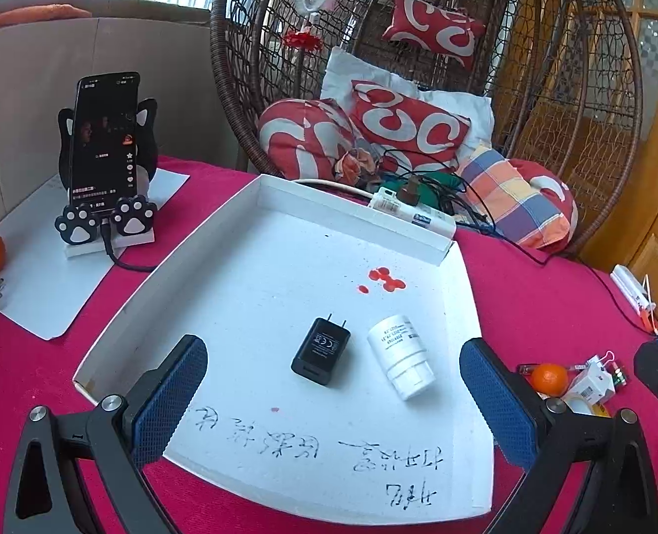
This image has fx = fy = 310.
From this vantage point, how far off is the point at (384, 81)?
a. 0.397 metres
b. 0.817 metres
b
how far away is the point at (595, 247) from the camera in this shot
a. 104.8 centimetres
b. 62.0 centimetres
b
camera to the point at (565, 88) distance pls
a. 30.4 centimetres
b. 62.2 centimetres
b
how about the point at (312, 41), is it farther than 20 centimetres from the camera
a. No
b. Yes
b
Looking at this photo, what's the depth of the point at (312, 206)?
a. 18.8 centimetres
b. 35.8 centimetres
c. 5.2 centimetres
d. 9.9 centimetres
b
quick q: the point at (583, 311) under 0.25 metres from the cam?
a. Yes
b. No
b
